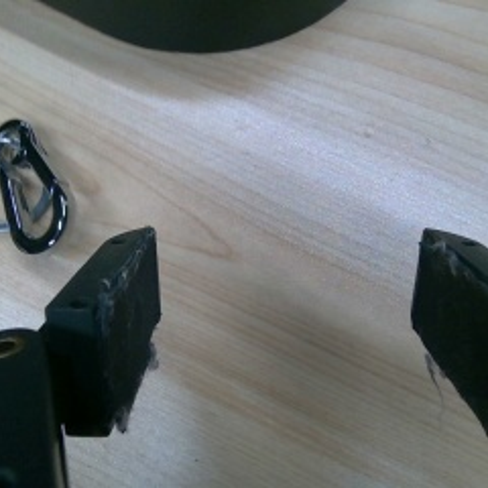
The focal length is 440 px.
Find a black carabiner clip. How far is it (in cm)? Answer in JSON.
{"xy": [29, 157], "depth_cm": 13.7}
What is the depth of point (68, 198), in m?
0.14
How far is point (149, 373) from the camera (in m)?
0.13
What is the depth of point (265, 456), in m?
0.13
